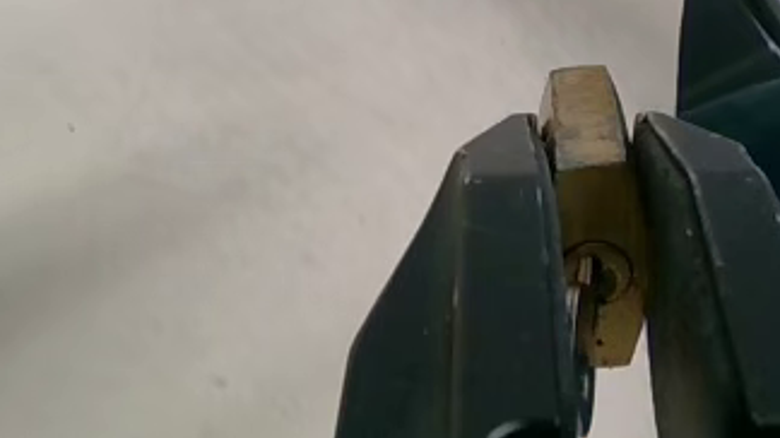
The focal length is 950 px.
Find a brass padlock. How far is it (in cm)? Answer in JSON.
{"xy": [591, 229], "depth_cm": 9.2}
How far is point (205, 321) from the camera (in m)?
0.185
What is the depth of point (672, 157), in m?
0.085
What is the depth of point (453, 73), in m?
0.282
